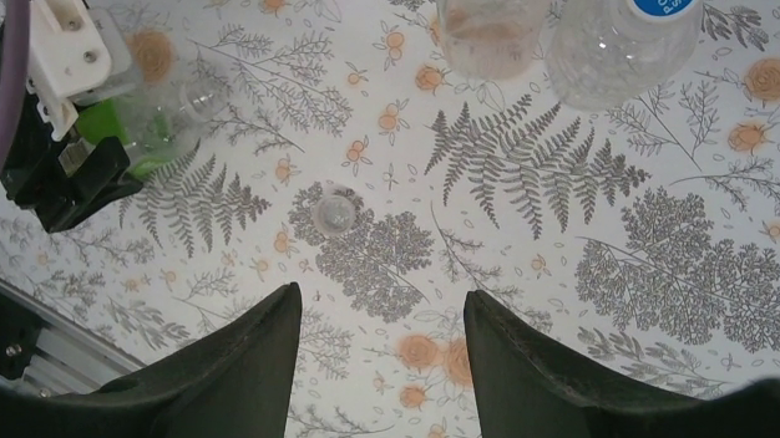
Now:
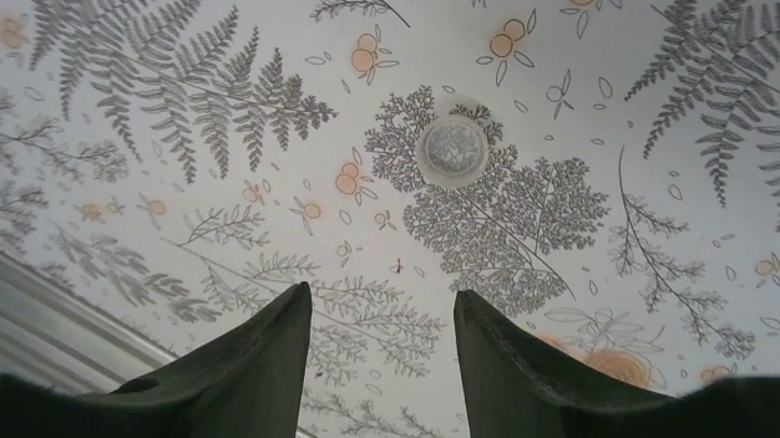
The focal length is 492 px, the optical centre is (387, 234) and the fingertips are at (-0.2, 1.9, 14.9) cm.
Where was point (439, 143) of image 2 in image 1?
[329, 213]
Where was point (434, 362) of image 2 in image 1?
[351, 365]
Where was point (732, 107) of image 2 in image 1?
[482, 171]
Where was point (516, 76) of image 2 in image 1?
[364, 170]
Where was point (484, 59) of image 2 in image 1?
[345, 163]
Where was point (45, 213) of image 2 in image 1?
[102, 290]
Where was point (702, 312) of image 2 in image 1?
[511, 301]
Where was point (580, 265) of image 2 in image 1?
[426, 279]
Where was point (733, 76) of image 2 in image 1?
[477, 154]
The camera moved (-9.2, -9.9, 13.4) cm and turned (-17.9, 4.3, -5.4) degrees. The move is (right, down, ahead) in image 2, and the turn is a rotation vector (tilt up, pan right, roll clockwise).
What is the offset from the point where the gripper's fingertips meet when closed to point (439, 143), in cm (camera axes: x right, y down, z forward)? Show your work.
Match in image 1: (329, 213)
Lens distortion: small
Without the rotation = (329, 213) rotated by (17.9, -4.3, 5.4) degrees = (296, 43)
Disparity in x = 296 - 439 = -143 px
Pixels from centre = 296 - 387 = -91 px
Depth = (focal length * move right - pixels from centre * move ahead) / disparity = (492 * (-9.2) - (-91) * 13.4) / (-143) = (-4526.4 - (-1219.4)) / (-143) = -3307 / (-143) = 23.1 cm
Right of the camera = (x - centre x) * depth / focal length = (439 - 387) * 23.1 / 492 = 2.4 cm
Down from the camera = (y - centre y) * depth / focal length = (143 - 234) * 23.1 / 492 = -4.3 cm
From the fingertips = (right, down, depth) - fingertips = (2.4, -4.3, 23.1) - (-0.2, 1.9, 14.9) = (2.6, -6.2, 8.2) cm
Between the fingers? no
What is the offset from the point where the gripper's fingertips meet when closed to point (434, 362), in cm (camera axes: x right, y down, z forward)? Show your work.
Match in image 1: (351, 365)
Lens distortion: small
Without the rotation = (351, 365) rotated by (17.9, -4.3, 5.4) degrees = (310, 203)
Disparity in y = 203 - 362 = -159 px
Pixels from centre = 203 - 234 = -31 px
Depth = (focal length * move down - pixels from centre * move ahead) / disparity = (492 * (-9.9) - (-31) * 13.4) / (-159) = (-4870.8 - (-415.4)) / (-159) = -4455.4 / (-159) = 28.0 cm
Right of the camera = (x - centre x) * depth / focal length = (434 - 387) * 28.0 / 492 = 2.7 cm
Down from the camera = (y - centre y) * depth / focal length = (362 - 234) * 28.0 / 492 = 7.3 cm
From the fingertips = (right, down, depth) - fingertips = (2.7, 7.3, 28.0) - (-0.2, 1.9, 14.9) = (2.9, 5.4, 13.1) cm
Between the fingers? no
